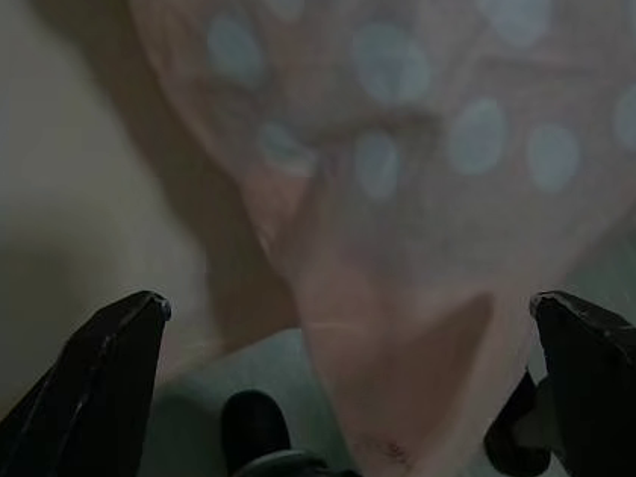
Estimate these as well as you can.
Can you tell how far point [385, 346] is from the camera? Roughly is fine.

Approx. 13 centimetres

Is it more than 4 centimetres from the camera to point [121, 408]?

Yep

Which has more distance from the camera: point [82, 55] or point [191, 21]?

Point [82, 55]

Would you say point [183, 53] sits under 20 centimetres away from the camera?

Yep

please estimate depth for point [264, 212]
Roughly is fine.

Approx. 13 centimetres

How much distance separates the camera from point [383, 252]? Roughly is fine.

Approx. 12 centimetres

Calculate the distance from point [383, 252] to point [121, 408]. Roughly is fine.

Approx. 6 centimetres

